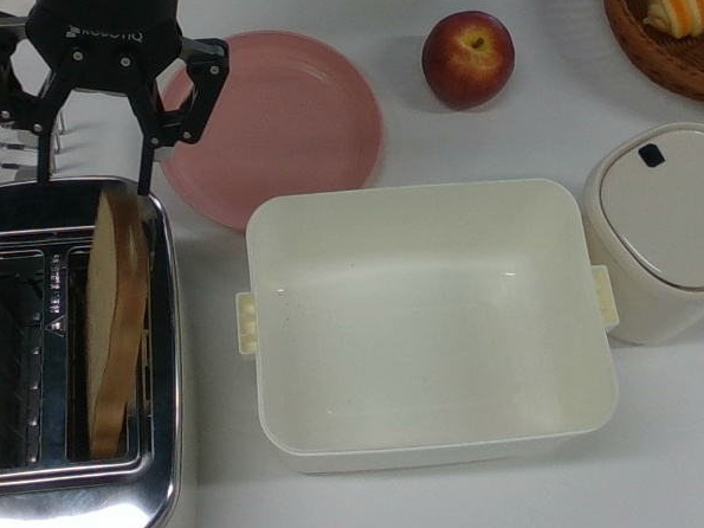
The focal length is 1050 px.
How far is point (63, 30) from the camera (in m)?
0.564
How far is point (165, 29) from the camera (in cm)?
56.9
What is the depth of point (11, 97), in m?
0.590
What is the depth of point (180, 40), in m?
0.584
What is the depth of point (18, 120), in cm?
60.4
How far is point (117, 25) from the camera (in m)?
0.536
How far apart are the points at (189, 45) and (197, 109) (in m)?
0.038
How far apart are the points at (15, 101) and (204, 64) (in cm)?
11.0
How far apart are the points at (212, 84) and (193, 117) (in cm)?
2.5
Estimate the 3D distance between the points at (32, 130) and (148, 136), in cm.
6.6
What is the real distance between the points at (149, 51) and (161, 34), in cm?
1.2
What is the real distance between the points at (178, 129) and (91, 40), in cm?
7.3
